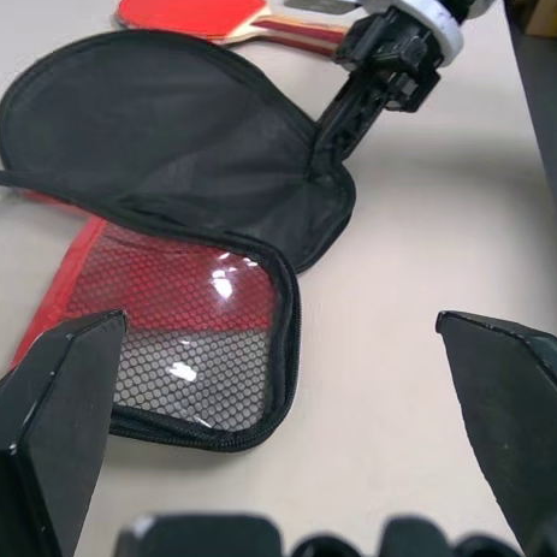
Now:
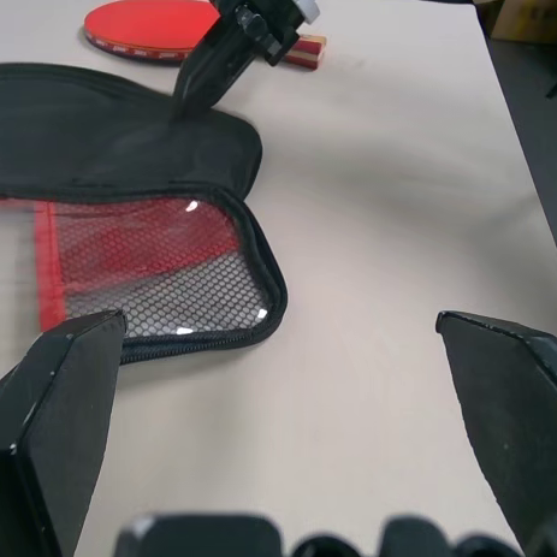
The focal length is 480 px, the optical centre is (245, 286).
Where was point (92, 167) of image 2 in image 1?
[166, 191]
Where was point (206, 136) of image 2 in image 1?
[297, 185]
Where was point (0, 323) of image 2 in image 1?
[5, 332]
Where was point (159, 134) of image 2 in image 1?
[250, 171]
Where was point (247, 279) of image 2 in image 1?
[260, 369]
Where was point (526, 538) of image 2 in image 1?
on the gripper
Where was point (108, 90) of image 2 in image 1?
[223, 112]
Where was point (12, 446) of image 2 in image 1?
on the gripper
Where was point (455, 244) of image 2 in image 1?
hidden
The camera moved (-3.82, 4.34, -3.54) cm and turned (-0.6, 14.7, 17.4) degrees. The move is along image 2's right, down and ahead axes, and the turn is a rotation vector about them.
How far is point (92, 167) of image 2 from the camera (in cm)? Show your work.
Match in image 1: (166, 191)
Lens distortion: small
Without the rotation = (166, 191) rotated by (0.6, -14.7, -17.4) degrees = (3, 227)
Parallax in x = 3 - 92 = -89 px
Pixels from centre = 3 - 245 = -242 px
Depth = (focal length · move right - pixels from centre · move ahead) / parallax = (480 · (-3.82) - (-242) · (-3.54)) / (-89) = (-1833.6 - 856.68) / (-89) = -2690.28 / (-89) = 30.2 cm
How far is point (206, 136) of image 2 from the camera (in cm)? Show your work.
Match in image 1: (297, 185)
Lens distortion: small
Without the rotation = (297, 185) rotated by (0.6, -14.7, -17.4) degrees = (141, 186)
Parallax in x = 141 - 206 = -65 px
Pixels from centre = 141 - 245 = -104 px
Depth = (focal length · move right - pixels from centre · move ahead) / parallax = (480 · (-3.82) - (-104) · (-3.54)) / (-65) = (-1833.6 - 368.16) / (-65) = -2201.76 / (-65) = 33.9 cm
